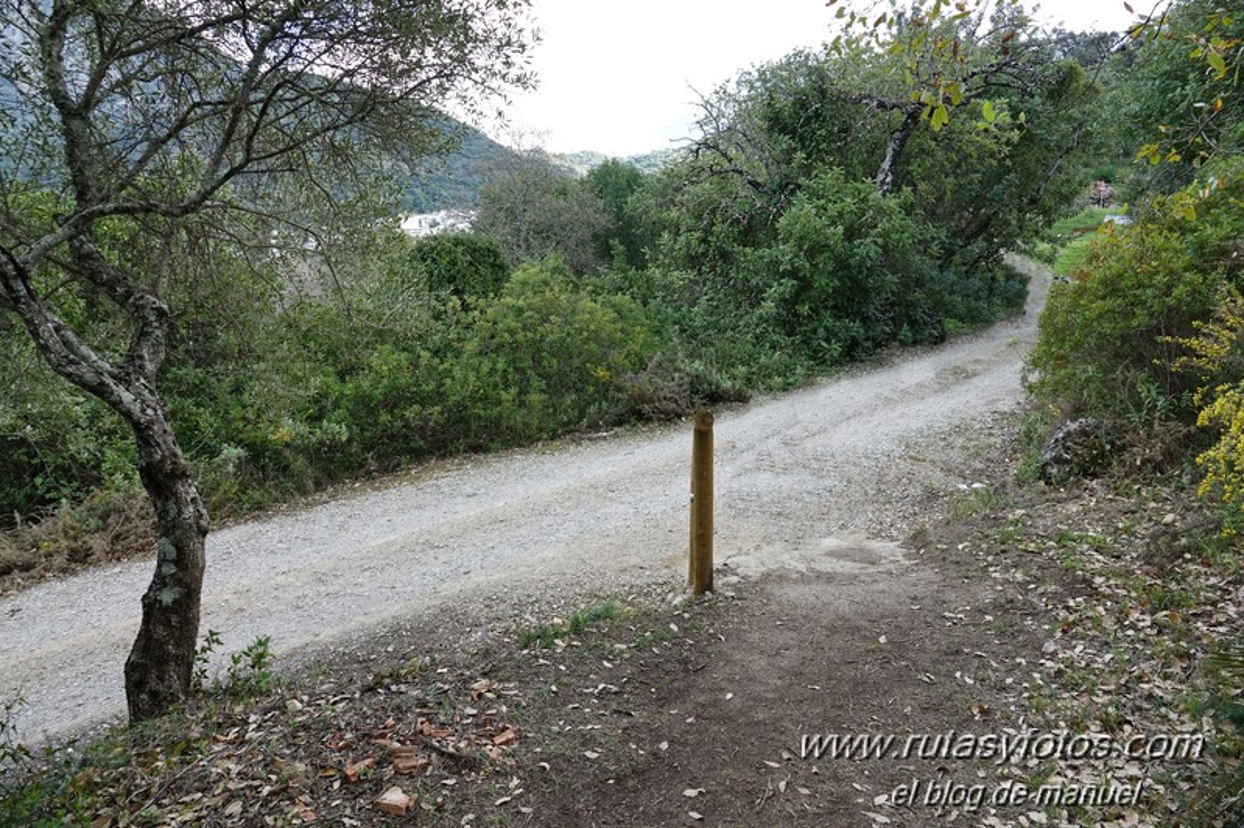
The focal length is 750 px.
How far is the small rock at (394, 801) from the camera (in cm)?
317.8
